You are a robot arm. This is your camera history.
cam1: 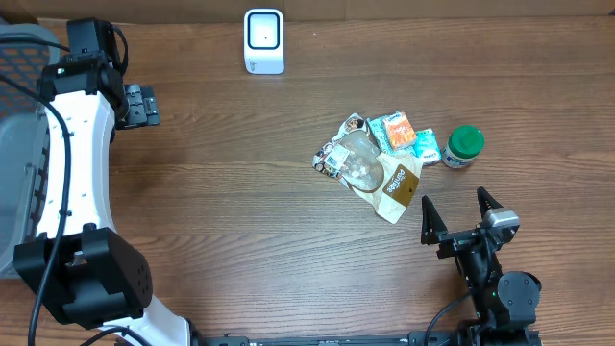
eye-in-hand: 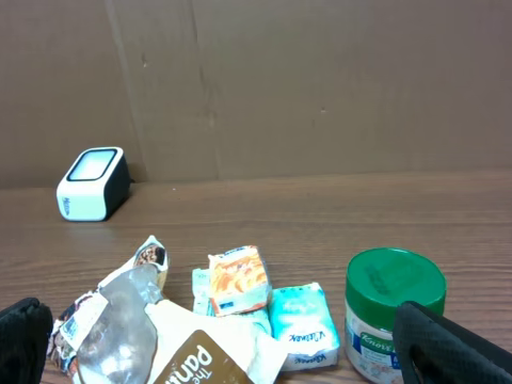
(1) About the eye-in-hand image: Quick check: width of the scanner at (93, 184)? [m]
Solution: 0.118 meters
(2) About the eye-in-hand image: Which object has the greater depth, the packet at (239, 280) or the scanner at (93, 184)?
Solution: the scanner
